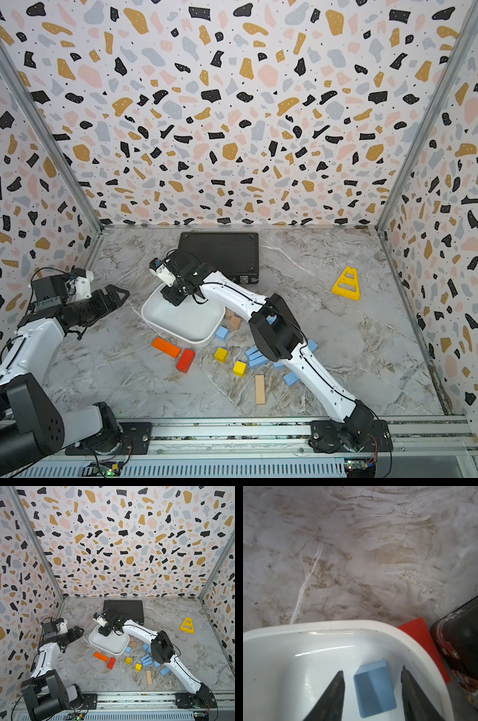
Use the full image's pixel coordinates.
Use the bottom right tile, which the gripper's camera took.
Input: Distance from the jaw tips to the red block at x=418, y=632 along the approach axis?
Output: Around 4.2 centimeters to go.
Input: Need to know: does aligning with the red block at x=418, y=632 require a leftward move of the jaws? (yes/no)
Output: No
